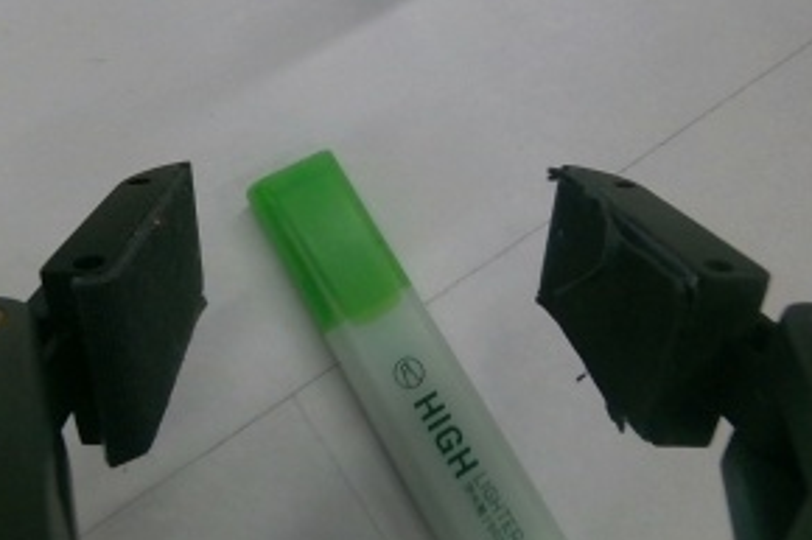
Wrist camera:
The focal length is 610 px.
- How wide do my fingers need to spread to hold the green cap, in mm?
- 23 mm
- How long is the green cap in actual size?
A) 41 mm
B) 75 mm
- A) 41 mm
- what depth is the green cap at
A) 67 mm
B) 16 mm
C) 139 mm
D) 32 mm
- C) 139 mm
- Let me check the distance from the green cap at (343,267) to the green highlighter at (466,482).
A) 55 mm
B) 115 mm
C) 166 mm
D) 79 mm
- A) 55 mm
